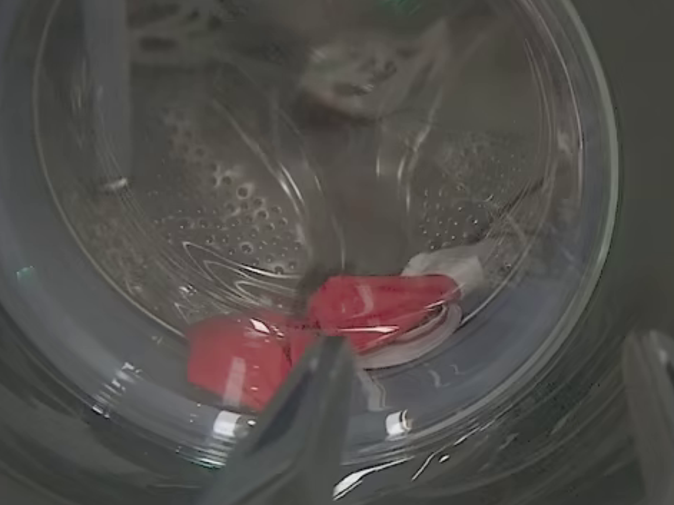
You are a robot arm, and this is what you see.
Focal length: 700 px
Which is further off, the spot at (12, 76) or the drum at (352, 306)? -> drum at (352, 306)
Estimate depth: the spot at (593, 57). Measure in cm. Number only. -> 29.0
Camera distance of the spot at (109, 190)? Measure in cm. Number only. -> 40.8
